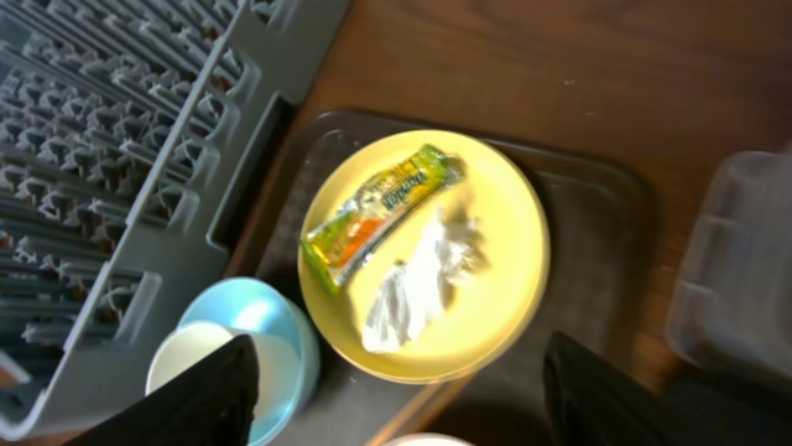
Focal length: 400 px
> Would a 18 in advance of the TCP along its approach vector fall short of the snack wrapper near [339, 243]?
no
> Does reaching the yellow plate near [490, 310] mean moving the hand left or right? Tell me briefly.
Right.
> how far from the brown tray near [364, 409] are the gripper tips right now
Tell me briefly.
8.9 in, roughly.
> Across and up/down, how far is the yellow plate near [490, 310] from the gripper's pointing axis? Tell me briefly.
Move 2.6 in right and 3.9 in down.
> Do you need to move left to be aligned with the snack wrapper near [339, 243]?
yes
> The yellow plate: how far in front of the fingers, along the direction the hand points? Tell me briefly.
6.1 in in the pointing direction.
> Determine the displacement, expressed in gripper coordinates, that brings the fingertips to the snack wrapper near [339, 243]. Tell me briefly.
Move 1.7 in left, 3.0 in down and 8.2 in forward.
